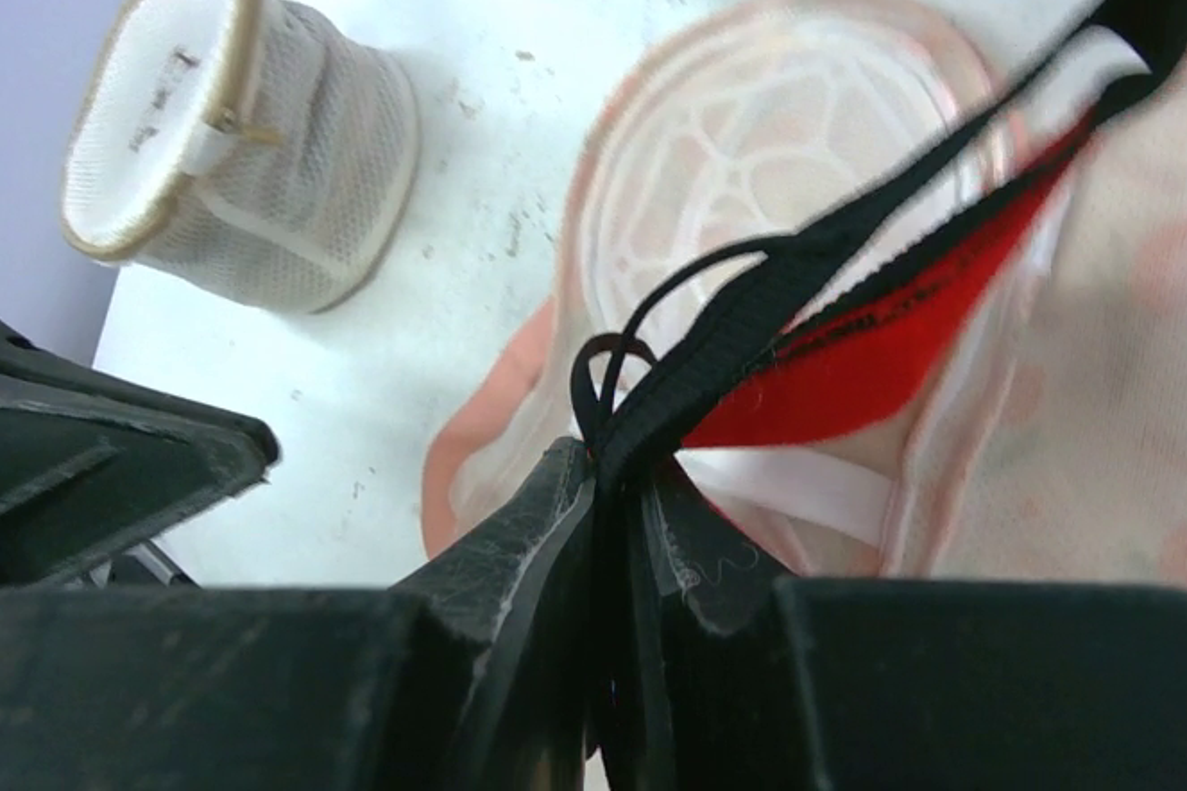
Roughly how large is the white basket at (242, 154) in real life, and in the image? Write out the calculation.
Physical size ≈ 17.3 cm
Edges: (95, 76), (411, 181)
Size in pixels = √((411 - 95)² + (181 - 76)²) = 333 px
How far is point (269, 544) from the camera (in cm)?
44.5
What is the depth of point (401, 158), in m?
0.411
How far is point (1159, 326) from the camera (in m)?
0.218
